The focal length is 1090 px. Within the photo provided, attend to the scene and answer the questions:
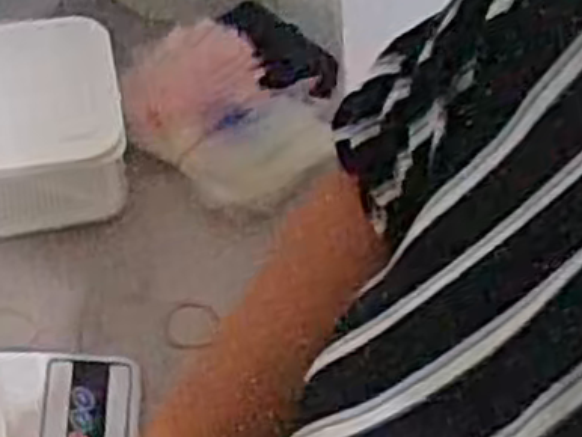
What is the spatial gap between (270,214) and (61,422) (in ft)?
0.698

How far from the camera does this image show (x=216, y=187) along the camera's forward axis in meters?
0.789

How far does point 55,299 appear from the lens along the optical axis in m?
0.763

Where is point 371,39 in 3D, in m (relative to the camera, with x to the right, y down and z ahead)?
(0.061, -0.136, 0.837)

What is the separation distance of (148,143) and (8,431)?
23.1 centimetres

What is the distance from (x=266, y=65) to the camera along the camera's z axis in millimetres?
836

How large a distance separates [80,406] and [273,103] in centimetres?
27.1

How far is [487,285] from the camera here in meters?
0.521

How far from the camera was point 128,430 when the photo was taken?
2.250ft

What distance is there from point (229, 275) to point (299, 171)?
0.308 feet

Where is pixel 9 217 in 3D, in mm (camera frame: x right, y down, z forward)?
(-204, -1, 777)

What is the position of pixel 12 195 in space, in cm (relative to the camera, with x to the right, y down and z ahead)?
(-20.0, -1.7, 77.0)

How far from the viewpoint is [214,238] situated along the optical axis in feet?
2.557

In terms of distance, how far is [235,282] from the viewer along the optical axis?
2.539 ft

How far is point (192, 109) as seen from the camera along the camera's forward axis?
81.2 cm

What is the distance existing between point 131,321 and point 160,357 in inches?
1.31

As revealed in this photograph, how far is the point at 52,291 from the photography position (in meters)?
0.764

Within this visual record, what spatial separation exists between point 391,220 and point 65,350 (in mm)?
337
